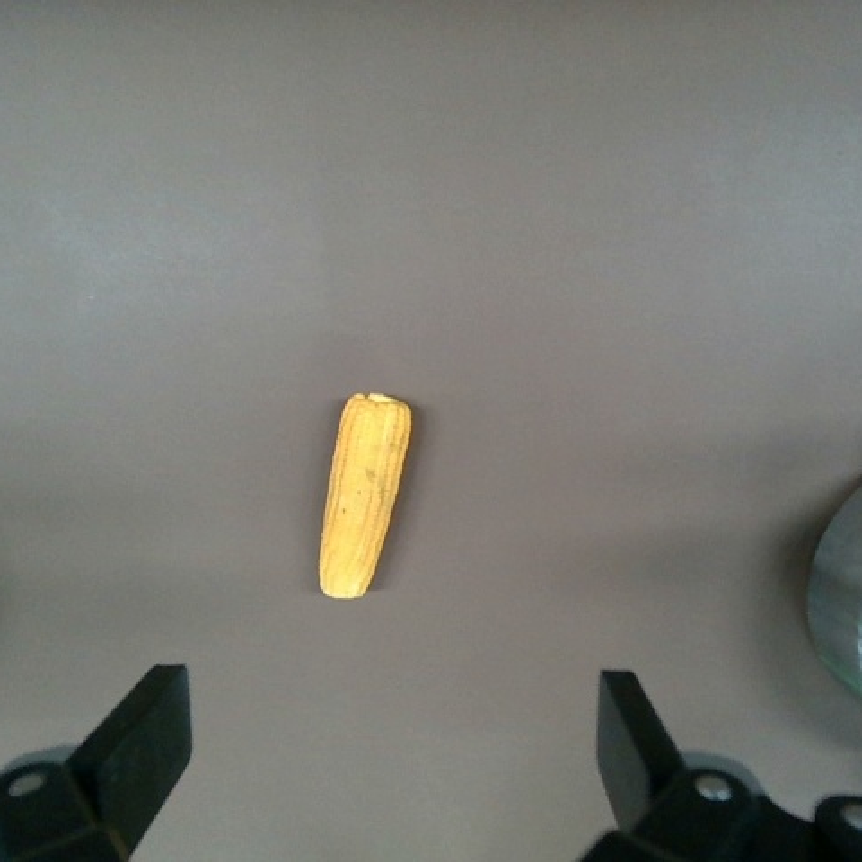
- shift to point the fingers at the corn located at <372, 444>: left: 3.8 cm; up: 1.4 cm
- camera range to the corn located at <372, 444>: 49.4 cm
